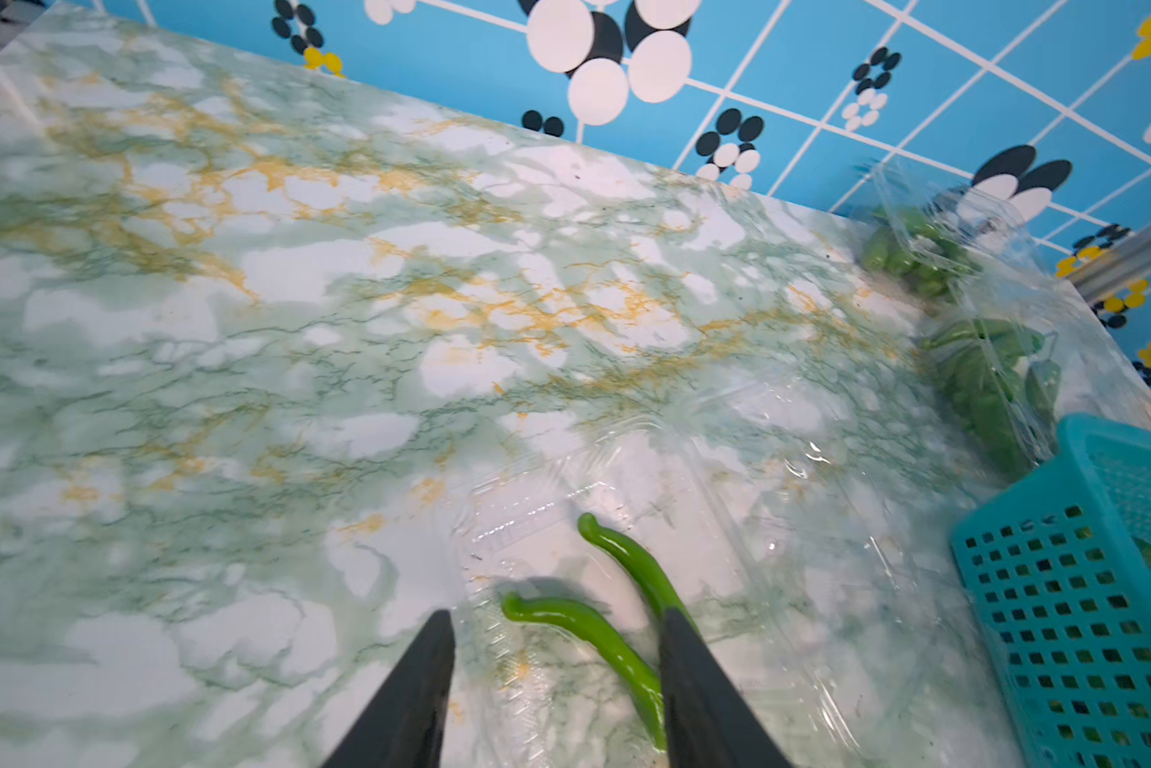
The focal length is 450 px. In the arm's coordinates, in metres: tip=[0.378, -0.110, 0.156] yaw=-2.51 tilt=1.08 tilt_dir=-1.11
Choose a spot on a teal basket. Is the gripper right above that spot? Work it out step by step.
Teal basket: pixel (1032, 487)
Where the gripper would land: (458, 667)
Offset right in the image ≈ 0.325 m
Offset up in the image ≈ 0.085 m
Image right, in the arm's axes = (cos(yaw), sin(yaw)) = (cos(-2.51), sin(-2.51)) = (-0.807, -0.590)
Image up, in the arm's axes = (-sin(yaw), cos(yaw)) = (0.590, -0.807)
Move = offset right · image right + offset up · image up = 0.325 · (-0.807, -0.590) + 0.085 · (0.590, -0.807) = (-0.212, -0.260) m
New position = tip + move = (0.378, -0.110) + (-0.212, -0.260) = (0.166, -0.370) m
Length of the move = √((-0.212)² + (-0.260)²) = 0.335 m
Lined up (within 0.02 m)? 0.335 ≥ 0.02, so no
